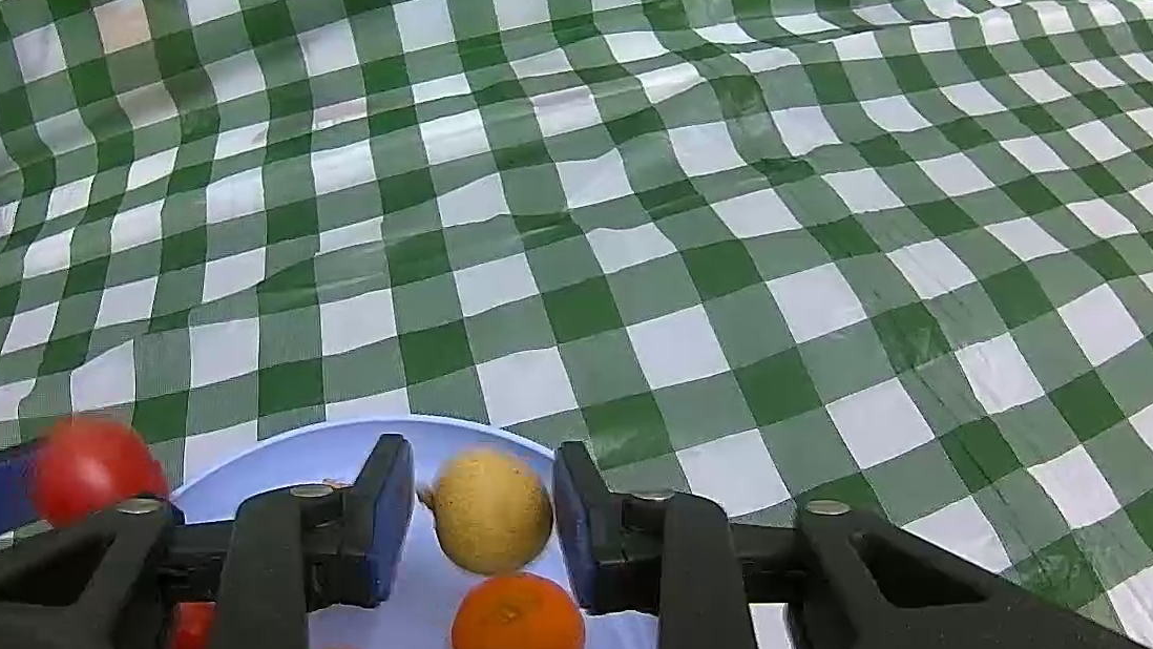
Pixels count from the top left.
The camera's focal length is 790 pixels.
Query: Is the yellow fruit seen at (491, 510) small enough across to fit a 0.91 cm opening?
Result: no
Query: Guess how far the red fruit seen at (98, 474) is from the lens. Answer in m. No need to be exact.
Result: 0.15
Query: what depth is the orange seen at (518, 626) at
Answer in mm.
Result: 198
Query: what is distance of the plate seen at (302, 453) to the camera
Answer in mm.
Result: 266
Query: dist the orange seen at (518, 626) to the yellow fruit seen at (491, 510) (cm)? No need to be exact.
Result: 9
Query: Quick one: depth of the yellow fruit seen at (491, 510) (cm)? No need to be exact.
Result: 12
